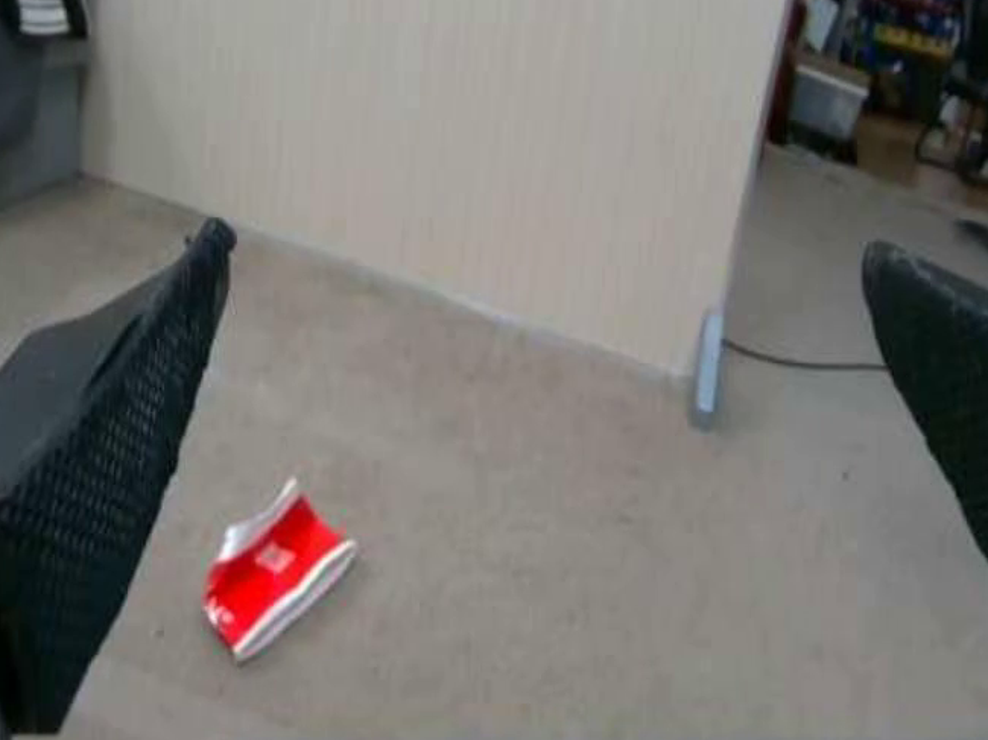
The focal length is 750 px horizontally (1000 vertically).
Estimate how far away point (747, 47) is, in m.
1.204
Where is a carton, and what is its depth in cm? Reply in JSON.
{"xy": [272, 572], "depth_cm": 70.3}
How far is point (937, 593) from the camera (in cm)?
97.3
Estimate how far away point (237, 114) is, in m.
1.378
